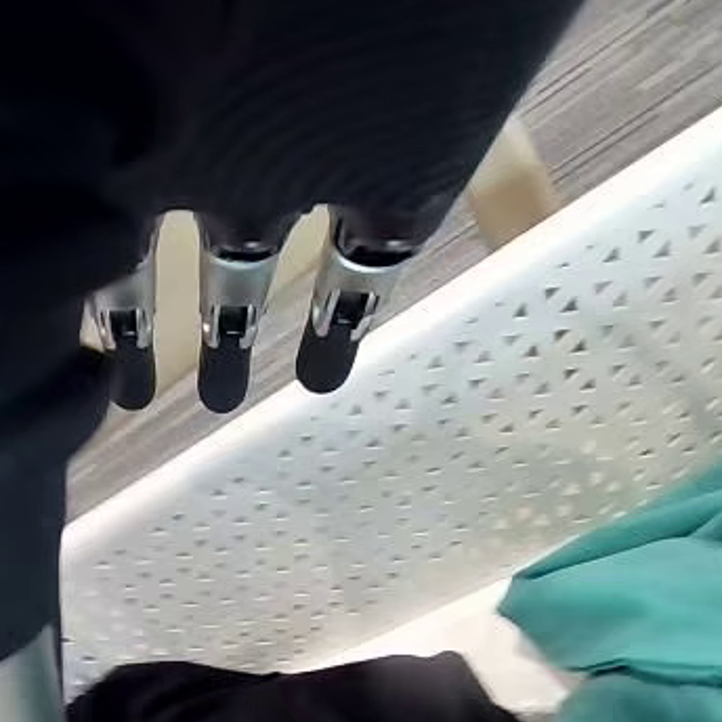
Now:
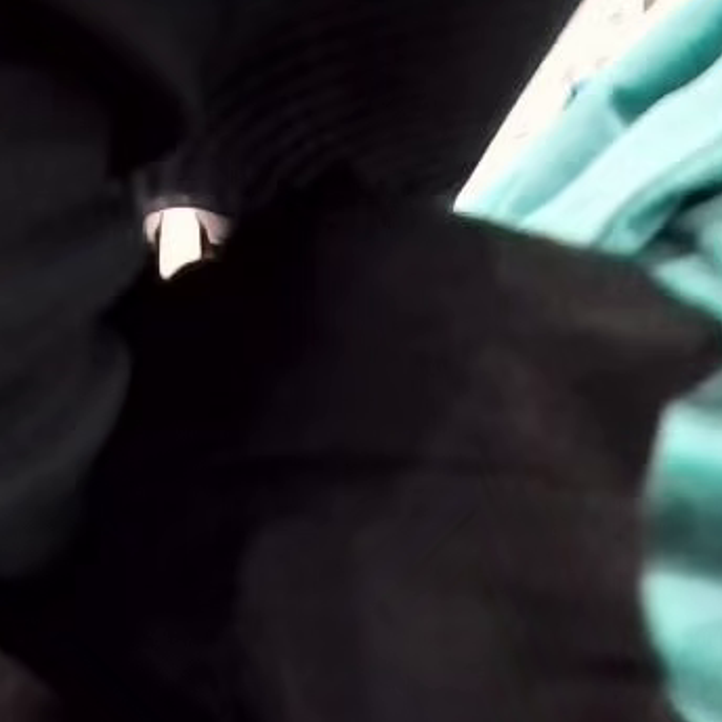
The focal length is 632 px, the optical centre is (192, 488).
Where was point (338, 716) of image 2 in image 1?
out of view
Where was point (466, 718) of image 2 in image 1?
out of view
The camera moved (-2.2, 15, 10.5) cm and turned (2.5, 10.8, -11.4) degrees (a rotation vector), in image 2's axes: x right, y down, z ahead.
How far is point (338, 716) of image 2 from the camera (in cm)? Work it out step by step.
Same point in image 1: out of view, so can't triangulate
Depth by eye ≈ 6.5 cm
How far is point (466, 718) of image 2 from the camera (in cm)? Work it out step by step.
Same point in image 1: out of view, so can't triangulate
Depth by eye ≈ 6.3 cm
